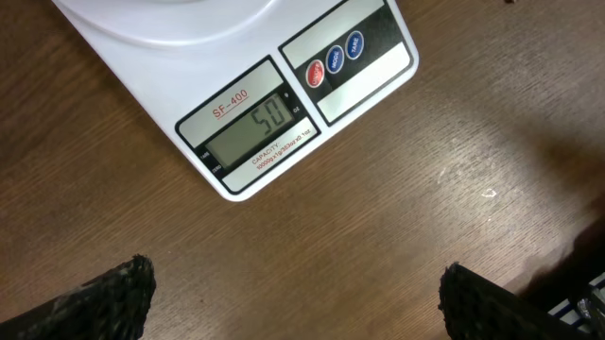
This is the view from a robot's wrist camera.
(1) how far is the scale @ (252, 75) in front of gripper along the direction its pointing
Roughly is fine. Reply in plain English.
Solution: Along the tool axis, the scale @ (252, 75) sits beyond the tool tip by 11 cm.
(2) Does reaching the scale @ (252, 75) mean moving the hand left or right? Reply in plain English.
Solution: The scale @ (252, 75) is positioned to the gripper's left.
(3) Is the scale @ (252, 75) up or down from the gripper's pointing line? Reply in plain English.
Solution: For pointing at the scale @ (252, 75), the required vertical shift in the gripper's own frame is up.
